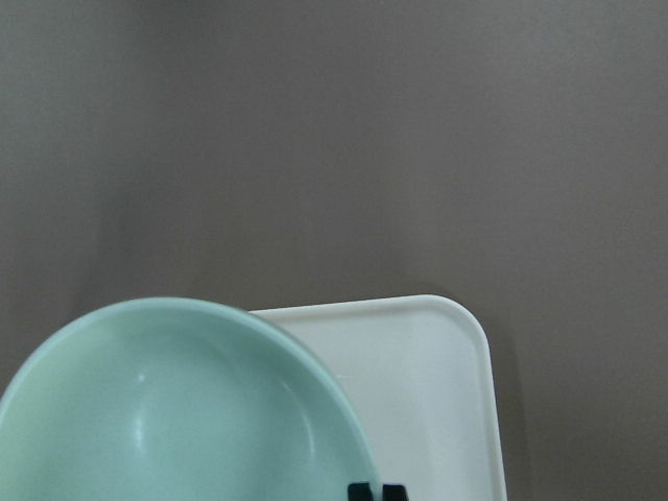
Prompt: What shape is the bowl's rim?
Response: The bowl's rim is round.

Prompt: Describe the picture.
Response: A pale mint-green bowl partly covers a white tray with rounded corners on a plain grey-brown surface, with small dark tips showing at the bottom edge.

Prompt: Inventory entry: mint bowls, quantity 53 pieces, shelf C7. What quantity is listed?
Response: The listed quantity is 53 pieces.

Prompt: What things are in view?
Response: A pale green bowl, a white tray, a grey-brown surface and small dark tips at the bottom edge are in view.

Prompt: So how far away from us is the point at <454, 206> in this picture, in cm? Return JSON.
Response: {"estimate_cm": 29.3}

